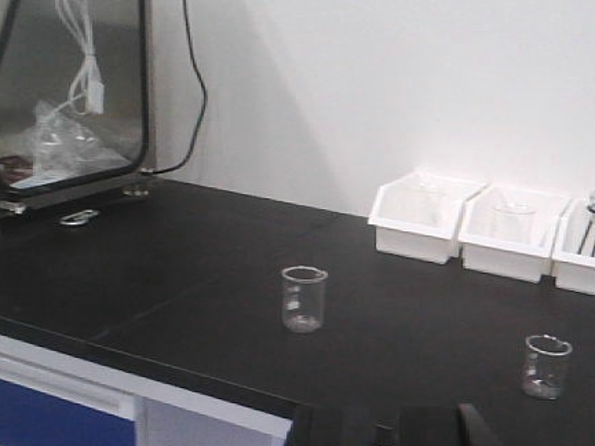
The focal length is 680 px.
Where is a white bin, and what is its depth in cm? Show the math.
Position in the image: (504, 245)
Edges: (463, 221), (554, 240)
Apparent span = √((554 − 463)² + (240 − 221)²) = 93 px
Physical span ≈ 15.2 cm
Depth = focal length × physical span ÷ apparent span = 680 × 15.2 ÷ 93 = 111.1 cm
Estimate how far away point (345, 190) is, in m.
1.43
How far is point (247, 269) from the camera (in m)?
1.07
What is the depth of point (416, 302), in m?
1.00
